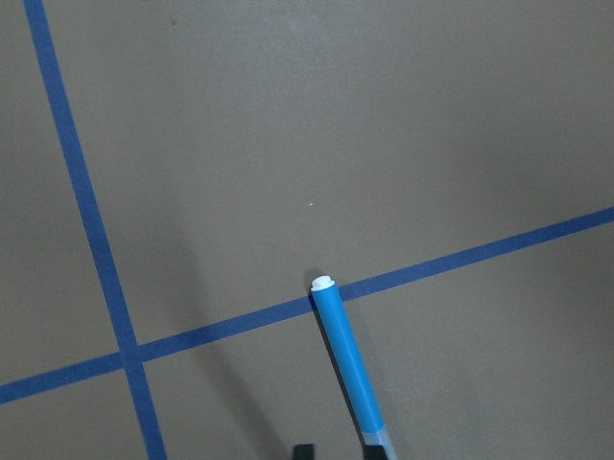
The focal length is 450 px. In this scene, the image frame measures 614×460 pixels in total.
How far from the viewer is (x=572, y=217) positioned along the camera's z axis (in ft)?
1.03

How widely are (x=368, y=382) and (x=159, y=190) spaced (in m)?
0.17

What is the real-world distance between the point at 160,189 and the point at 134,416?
13.2 centimetres

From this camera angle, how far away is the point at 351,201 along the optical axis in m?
0.28

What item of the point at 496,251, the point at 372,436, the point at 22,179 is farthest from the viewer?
the point at 496,251

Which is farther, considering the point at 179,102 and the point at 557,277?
the point at 557,277

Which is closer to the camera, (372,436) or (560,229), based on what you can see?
(372,436)

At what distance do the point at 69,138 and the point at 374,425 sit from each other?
245 millimetres

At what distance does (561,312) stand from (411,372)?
0.12 metres

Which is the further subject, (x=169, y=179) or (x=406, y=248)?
(x=406, y=248)

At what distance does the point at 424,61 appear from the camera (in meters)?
0.30

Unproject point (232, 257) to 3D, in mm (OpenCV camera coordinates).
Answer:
(-45, 15, 268)

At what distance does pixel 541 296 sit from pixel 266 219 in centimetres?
19.6

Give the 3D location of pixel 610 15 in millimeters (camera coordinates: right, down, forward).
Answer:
(225, -160, 327)

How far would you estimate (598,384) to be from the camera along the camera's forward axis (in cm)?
31.1

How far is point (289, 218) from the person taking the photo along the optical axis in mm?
276

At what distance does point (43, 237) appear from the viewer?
24.9 cm

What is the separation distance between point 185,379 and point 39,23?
8.73 inches

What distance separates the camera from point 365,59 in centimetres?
29.0

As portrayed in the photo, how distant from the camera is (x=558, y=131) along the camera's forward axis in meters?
0.31

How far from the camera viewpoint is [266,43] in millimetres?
278

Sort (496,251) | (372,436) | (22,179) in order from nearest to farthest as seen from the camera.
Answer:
(22,179)
(372,436)
(496,251)

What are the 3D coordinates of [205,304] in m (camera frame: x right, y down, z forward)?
(-0.060, 0.043, 0.264)
